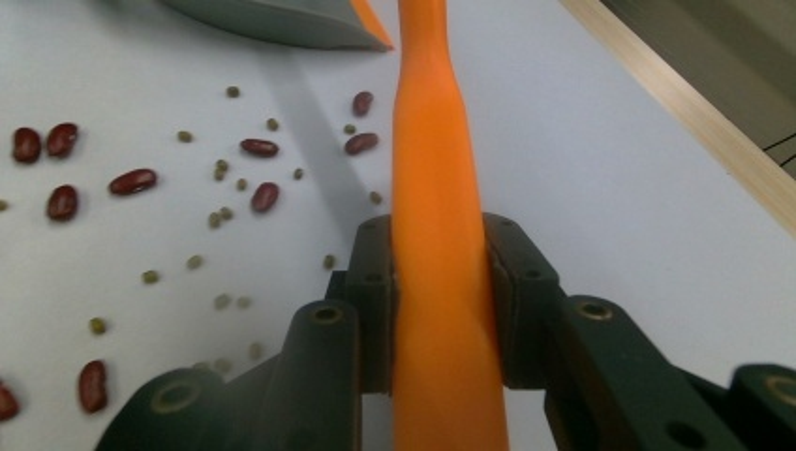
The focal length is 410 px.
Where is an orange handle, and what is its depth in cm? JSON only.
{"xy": [445, 371], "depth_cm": 7.4}
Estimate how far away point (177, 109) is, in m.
0.181
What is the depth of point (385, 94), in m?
0.218
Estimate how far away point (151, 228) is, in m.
0.147
